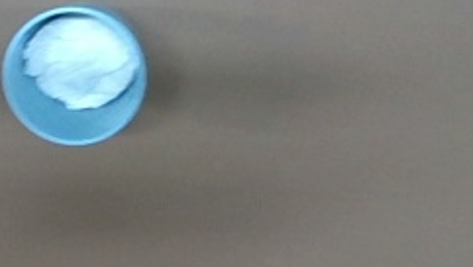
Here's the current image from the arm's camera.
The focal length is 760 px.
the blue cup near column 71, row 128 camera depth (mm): 488
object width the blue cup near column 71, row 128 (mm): 90
